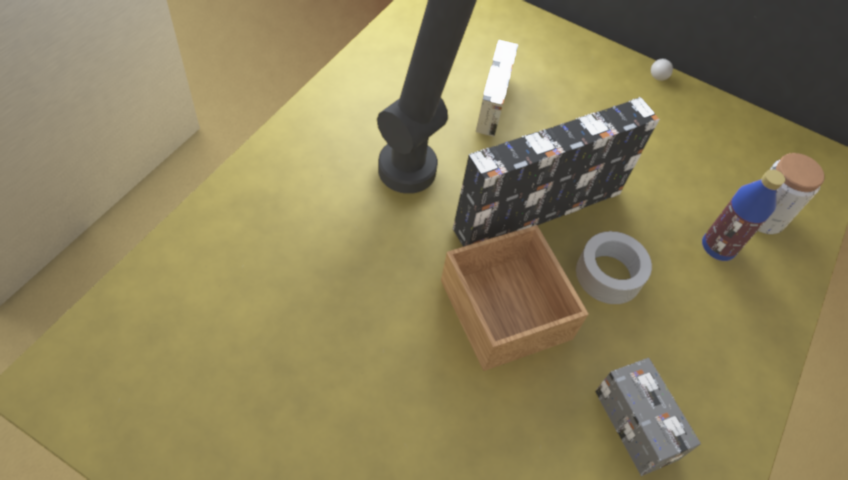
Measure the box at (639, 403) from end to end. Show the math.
True size ≈ 14.1 cm
Opposite edges: (620, 368), (672, 462)
Size in the image = √((672 − 620)² + (462 − 368)²) = 107 px
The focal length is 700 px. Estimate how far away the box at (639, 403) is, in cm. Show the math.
Distance from the camera = focal length × true size ÷ size in the image = 700 × 14.1 ÷ 107 = 92.2 cm
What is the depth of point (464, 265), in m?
1.121
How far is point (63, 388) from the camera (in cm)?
99.4
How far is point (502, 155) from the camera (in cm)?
104.5
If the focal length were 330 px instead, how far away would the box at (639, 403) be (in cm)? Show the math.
Distance from the camera = focal length × true size ÷ size in the image = 330 × 14.1 ÷ 107 = 43.5 cm
